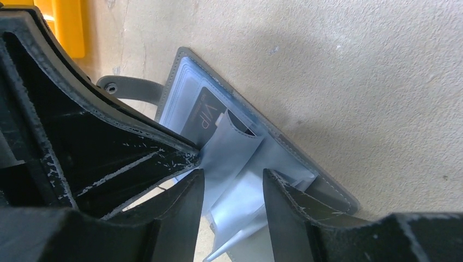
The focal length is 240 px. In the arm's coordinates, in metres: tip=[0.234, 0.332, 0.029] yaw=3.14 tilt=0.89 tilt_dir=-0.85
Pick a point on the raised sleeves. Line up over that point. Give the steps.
Raised sleeves: at (235, 147)
Going straight down, the gripper lands at: (244, 171)
Error right in the picture ≈ -0.002 m
Error up in the picture ≈ 0.017 m
Picture right, in the arm's axes = (cos(yaw), sin(yaw)) = (cos(3.14), sin(3.14)) = (-1.000, 0.002)
Picture up, in the arm's axes = (-sin(yaw), cos(yaw)) = (-0.002, -1.000)
Move = error right × picture right + error up × picture up = -0.002 × (-1.000, 0.002) + 0.017 × (-0.002, -1.000) = (0.002, -0.017) m
New position = tip + move = (0.234, 0.332) + (0.002, -0.017) = (0.236, 0.315) m
Length of the move = √(0.002² + (-0.017)²) = 0.017 m
Already lined up (within 0.02 m)? 0.017 < 0.02, so yes
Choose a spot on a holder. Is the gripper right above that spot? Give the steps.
Holder: at (327, 188)
Going straight down, the gripper lands at: (244, 171)
Error right in the picture ≈ 0.052 m
Error up in the picture ≈ 0.000 m
Picture right, in the arm's axes = (cos(yaw), sin(yaw)) = (cos(3.14), sin(3.14)) = (-1.000, 0.002)
Picture up, in the arm's axes = (-sin(yaw), cos(yaw)) = (-0.002, -1.000)
Move = error right × picture right + error up × picture up = 0.052 × (-1.000, 0.002) + 0.000 × (-0.002, -1.000) = (-0.052, 0.000) m
New position = tip + move = (0.234, 0.332) + (-0.052, 0.000) = (0.182, 0.332) m
Length of the move = √((-0.052)² + 0.000²) = 0.052 m
Lined up (within 0.02 m)? 0.052 ≥ 0.02, so no
